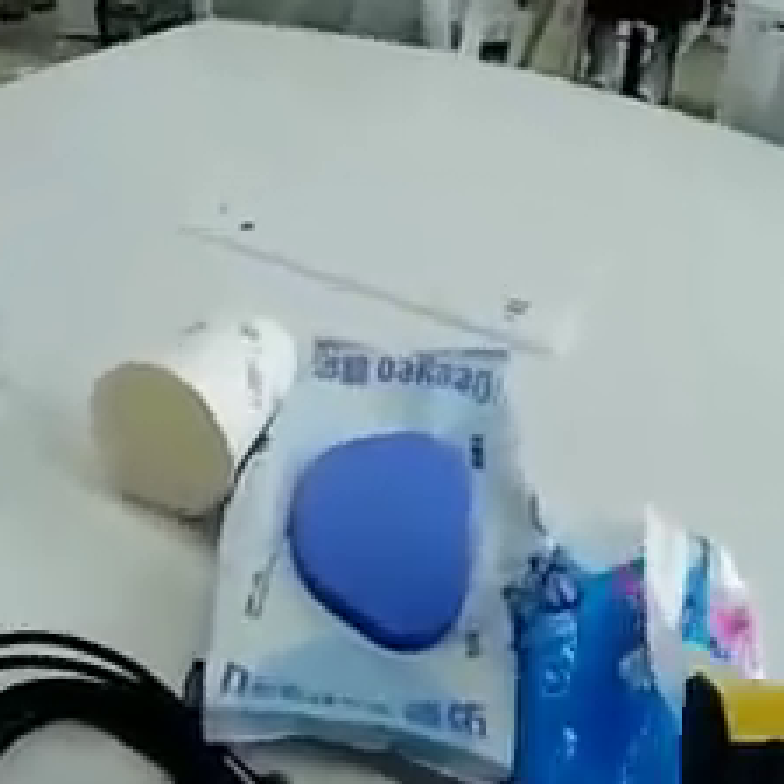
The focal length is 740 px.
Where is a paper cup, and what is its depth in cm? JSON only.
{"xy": [194, 414], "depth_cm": 29.3}
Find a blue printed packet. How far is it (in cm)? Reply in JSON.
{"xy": [614, 712], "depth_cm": 20.8}
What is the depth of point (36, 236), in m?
0.54
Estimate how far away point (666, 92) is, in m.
2.46
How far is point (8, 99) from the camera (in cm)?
82.4
